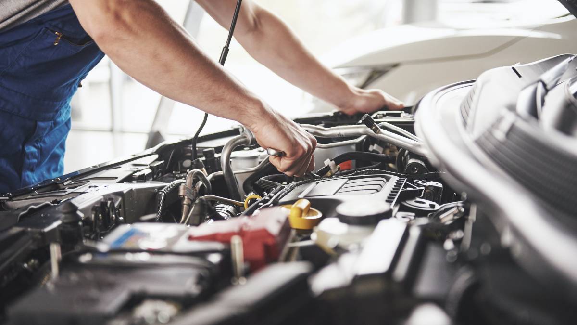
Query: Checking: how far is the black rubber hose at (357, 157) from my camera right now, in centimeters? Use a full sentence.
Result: The black rubber hose at (357, 157) has a depth from the camera of 151 centimeters.
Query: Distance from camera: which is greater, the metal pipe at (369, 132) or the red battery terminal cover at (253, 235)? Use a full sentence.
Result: Of the metal pipe at (369, 132) and the red battery terminal cover at (253, 235), the more remote from the camera is the metal pipe.
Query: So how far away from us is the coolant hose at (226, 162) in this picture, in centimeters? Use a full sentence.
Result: The coolant hose at (226, 162) has a depth from the camera of 137 centimeters.
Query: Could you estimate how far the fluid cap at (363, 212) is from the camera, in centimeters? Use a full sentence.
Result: The fluid cap at (363, 212) is at a depth of 103 centimeters.
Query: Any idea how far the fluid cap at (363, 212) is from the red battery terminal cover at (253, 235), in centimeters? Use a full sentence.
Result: The actual distance between the fluid cap at (363, 212) and the red battery terminal cover at (253, 235) is close to 20 centimeters.
